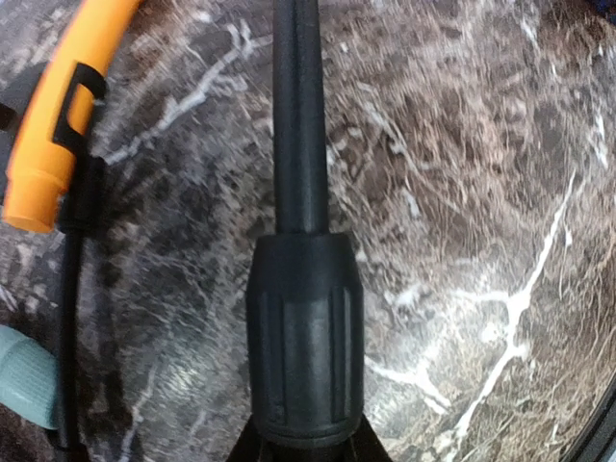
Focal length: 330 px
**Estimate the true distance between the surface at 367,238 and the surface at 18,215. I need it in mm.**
161 millimeters

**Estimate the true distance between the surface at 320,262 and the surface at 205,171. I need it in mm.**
129 millimeters

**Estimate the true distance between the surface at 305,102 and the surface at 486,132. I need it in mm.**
155 millimeters

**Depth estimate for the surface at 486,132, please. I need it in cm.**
16.7 centimeters

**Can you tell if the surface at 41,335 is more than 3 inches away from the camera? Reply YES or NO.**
YES

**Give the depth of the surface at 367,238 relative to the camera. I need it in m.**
0.160 meters

